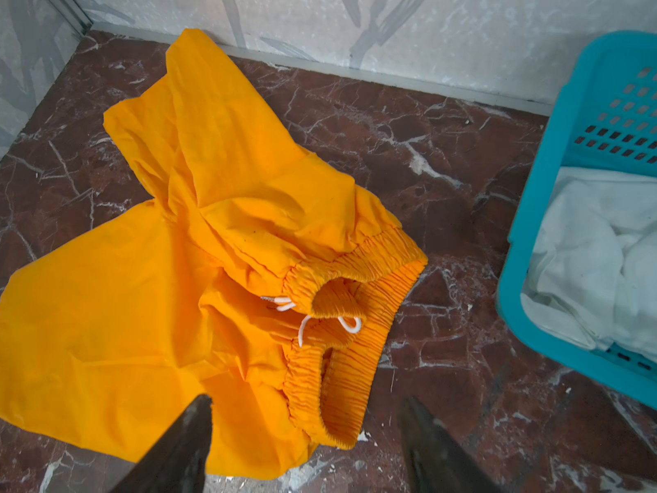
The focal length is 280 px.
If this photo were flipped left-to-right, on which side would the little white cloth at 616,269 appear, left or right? Left
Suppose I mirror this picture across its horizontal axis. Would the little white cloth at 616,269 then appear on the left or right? Right
